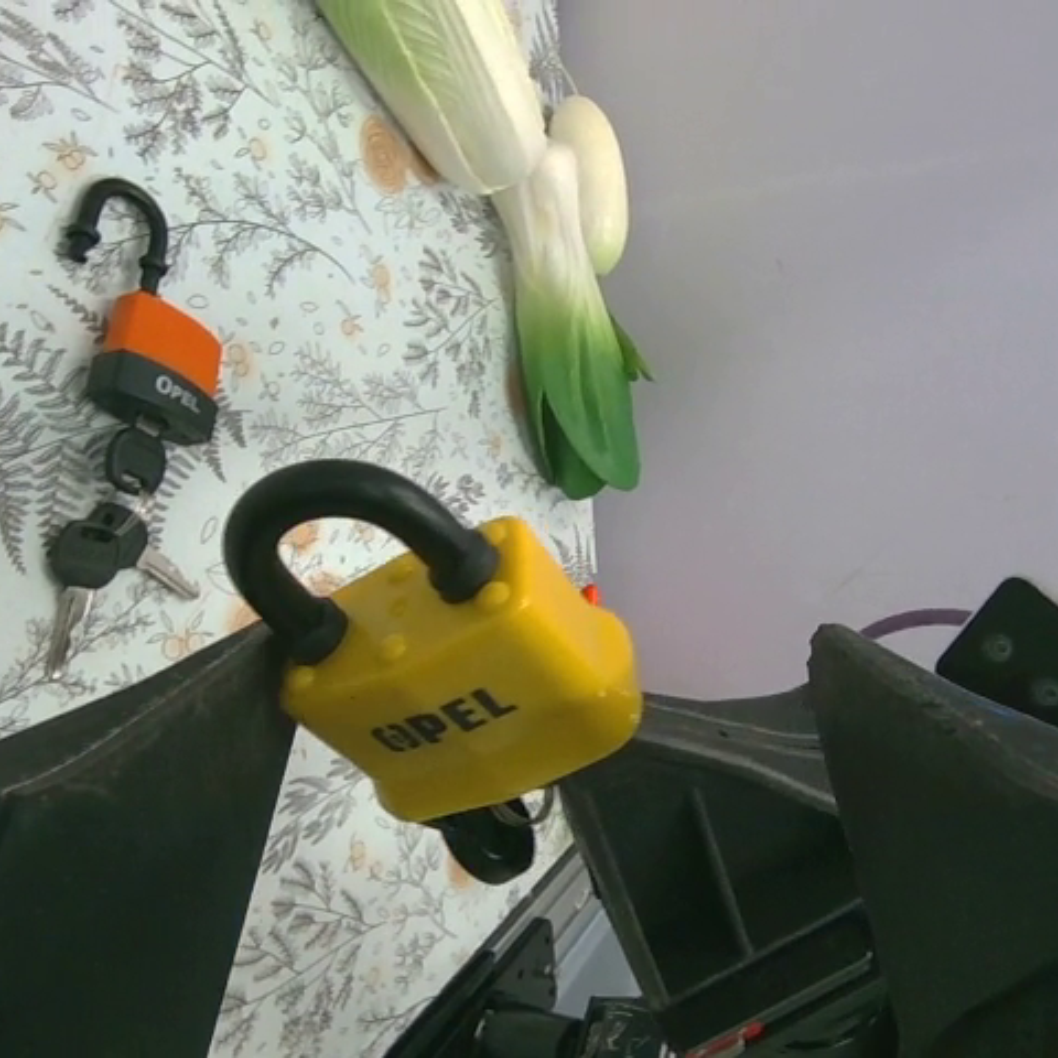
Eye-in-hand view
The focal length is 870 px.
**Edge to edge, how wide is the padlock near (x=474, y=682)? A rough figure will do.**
I'd put it at 0.04 meters.

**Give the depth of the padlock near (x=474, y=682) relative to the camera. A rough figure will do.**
Close to 0.12 meters.

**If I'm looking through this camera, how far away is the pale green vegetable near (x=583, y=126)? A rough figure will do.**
It's about 0.61 meters away.

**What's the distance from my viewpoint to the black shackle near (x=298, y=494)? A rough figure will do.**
Maybe 0.11 meters.

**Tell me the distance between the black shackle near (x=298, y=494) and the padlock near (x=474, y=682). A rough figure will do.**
Roughly 0.04 meters.

